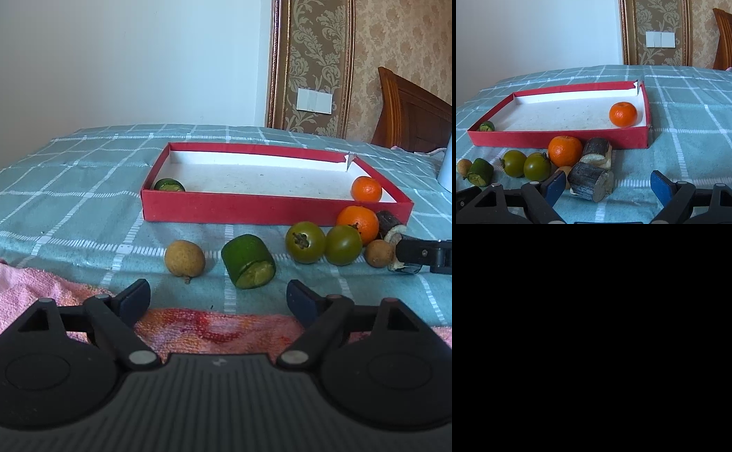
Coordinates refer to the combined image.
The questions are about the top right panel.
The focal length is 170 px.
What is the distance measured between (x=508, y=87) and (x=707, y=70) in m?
0.79

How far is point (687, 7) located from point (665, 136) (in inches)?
36.40

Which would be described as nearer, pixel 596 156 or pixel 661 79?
pixel 596 156

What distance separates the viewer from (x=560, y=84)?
547mm

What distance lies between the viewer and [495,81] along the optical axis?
38.03 inches

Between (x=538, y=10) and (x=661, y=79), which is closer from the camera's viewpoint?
(x=661, y=79)

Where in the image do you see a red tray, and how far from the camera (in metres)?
(539, 139), 0.236 metres

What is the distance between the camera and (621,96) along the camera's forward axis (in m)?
0.38

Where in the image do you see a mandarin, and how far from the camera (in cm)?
[623,114], 25.8 cm

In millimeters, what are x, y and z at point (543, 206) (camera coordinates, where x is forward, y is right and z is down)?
(66, -23, 40)

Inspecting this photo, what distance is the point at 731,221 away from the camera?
0.04m

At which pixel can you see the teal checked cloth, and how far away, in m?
[704,139], 0.219 m

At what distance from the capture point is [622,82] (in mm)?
377

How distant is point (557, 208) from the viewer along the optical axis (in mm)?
153

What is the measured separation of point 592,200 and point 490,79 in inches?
42.37

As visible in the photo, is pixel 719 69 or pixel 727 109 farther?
pixel 719 69

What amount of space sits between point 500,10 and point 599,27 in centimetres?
60.0

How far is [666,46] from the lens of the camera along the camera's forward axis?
859 mm

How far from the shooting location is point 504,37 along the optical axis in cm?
86.4

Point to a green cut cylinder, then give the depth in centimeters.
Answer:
(480, 172), 17.8 centimeters

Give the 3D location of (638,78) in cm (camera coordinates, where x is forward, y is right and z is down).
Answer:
(51.3, 13.3, -10.5)
